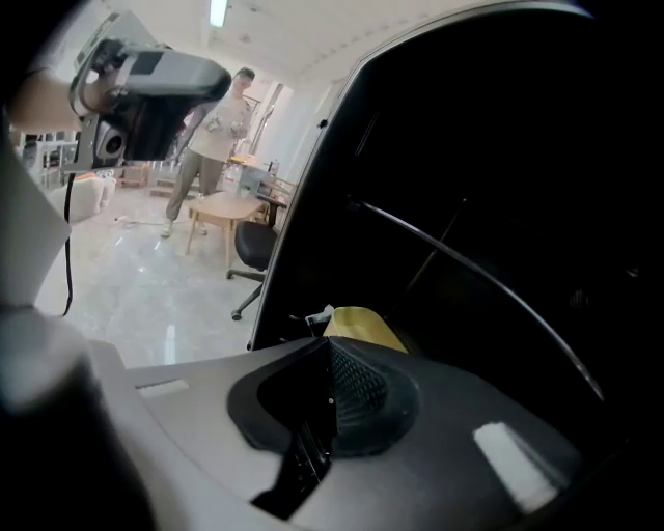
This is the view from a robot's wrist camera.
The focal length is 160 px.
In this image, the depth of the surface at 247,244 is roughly 0.745 meters.
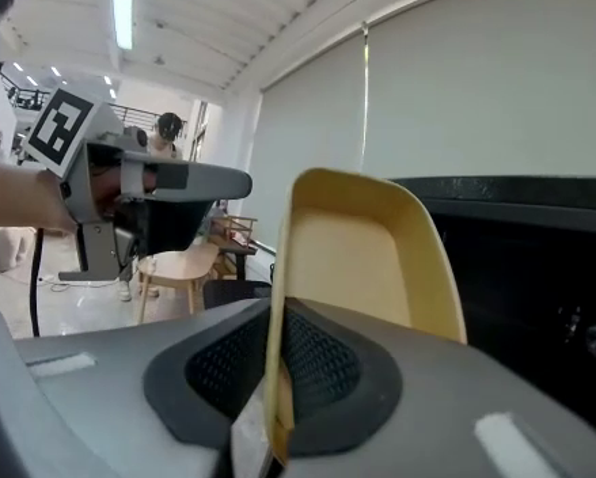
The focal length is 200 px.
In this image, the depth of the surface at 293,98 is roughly 1.864 meters.
